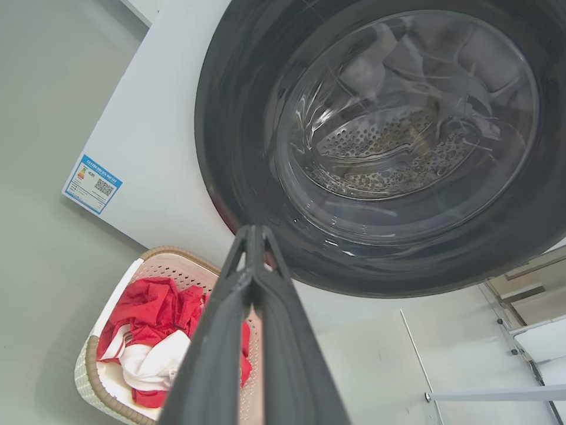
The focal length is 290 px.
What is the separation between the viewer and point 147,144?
1.261 ft

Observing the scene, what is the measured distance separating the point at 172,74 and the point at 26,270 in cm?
36.8

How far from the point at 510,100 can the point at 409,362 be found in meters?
1.179

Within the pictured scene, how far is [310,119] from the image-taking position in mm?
378

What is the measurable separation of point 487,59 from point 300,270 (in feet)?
1.124

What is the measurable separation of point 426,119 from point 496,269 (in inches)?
9.87

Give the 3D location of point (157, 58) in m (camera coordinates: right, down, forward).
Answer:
(-0.143, -0.176, 0.318)

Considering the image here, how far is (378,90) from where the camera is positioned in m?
0.356

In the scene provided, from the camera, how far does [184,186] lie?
0.421 m

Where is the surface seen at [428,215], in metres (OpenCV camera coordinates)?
(0.213, 0.005, 0.447)

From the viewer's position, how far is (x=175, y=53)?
313 mm

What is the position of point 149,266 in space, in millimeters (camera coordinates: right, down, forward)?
(-213, 86, 438)

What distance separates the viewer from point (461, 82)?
33.4 centimetres

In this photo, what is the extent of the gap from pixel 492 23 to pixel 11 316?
2.140ft

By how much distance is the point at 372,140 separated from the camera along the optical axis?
402mm

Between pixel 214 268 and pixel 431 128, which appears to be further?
pixel 214 268

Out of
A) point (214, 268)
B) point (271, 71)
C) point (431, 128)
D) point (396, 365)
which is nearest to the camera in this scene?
point (271, 71)

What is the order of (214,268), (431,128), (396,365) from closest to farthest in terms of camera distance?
(431,128) → (214,268) → (396,365)

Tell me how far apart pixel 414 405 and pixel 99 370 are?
43.98 inches

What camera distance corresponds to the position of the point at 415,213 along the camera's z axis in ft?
1.485

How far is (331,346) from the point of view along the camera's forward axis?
33.74 inches

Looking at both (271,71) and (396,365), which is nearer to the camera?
(271,71)
